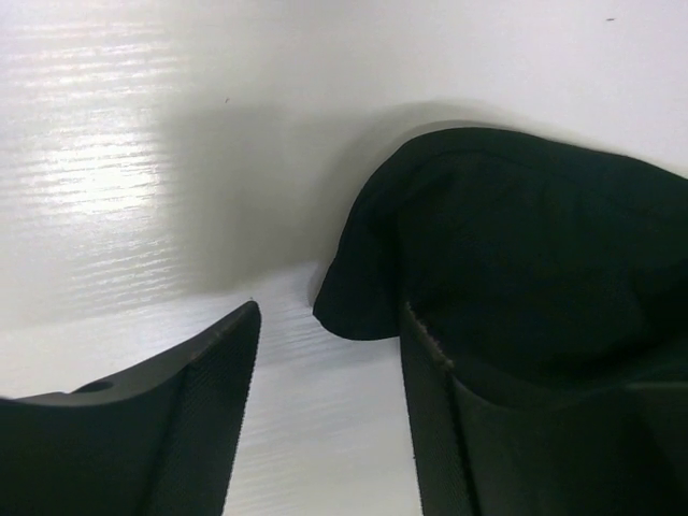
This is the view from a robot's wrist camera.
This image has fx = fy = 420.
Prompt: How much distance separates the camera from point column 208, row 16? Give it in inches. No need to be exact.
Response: 5 in.

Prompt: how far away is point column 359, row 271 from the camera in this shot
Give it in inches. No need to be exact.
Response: 6 in.

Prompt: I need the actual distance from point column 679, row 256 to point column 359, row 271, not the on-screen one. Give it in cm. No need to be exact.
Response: 15 cm.

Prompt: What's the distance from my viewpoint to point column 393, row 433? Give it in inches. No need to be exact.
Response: 8 in.

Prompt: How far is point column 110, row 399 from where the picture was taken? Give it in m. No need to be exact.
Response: 0.07 m.

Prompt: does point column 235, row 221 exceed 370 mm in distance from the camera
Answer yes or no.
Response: No.

